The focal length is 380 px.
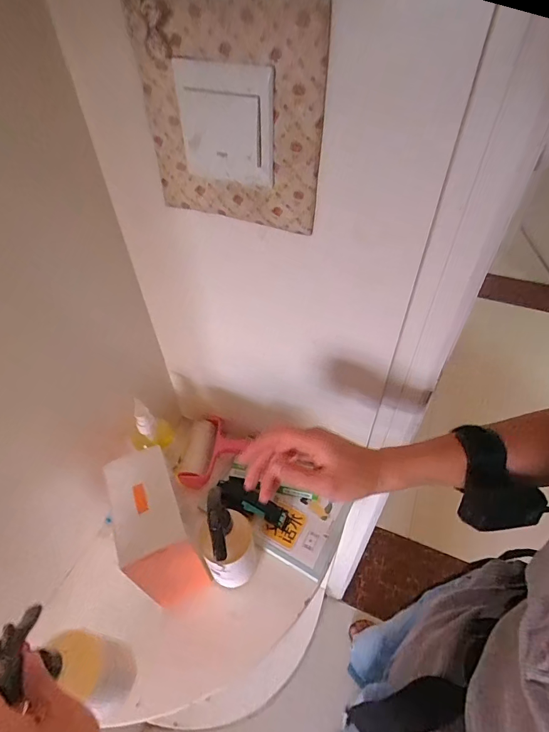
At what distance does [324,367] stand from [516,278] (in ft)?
7.75

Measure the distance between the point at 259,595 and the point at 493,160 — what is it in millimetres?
553

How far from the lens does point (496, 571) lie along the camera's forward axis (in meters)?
0.39

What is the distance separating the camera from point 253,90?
0.958ft

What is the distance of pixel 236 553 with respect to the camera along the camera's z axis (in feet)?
1.53

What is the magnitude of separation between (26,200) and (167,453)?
1.354 feet

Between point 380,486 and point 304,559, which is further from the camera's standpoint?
point 304,559

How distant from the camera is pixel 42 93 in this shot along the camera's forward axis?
43.5 centimetres

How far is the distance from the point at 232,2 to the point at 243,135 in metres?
0.08

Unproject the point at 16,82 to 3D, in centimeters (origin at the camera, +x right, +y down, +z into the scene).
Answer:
(-29.1, -32.0, 43.2)

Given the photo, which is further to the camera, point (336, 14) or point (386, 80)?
point (336, 14)

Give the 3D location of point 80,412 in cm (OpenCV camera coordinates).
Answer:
(-31.0, 7.5, 61.2)

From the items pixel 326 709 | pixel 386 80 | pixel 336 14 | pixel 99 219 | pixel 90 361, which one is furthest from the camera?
pixel 326 709

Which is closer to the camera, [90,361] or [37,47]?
[37,47]

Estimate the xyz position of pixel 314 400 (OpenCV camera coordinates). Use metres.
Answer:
(0.057, 0.050, 0.546)

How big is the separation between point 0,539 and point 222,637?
0.34 metres

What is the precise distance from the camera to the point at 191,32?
28.4 centimetres

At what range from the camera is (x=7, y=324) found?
0.57 meters

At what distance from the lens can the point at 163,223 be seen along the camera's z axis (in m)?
0.42

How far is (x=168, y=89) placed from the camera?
1.040 ft

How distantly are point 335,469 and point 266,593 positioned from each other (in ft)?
0.98

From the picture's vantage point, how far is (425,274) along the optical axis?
372mm

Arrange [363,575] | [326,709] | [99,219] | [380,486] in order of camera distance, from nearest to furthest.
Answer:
1. [380,486]
2. [99,219]
3. [326,709]
4. [363,575]
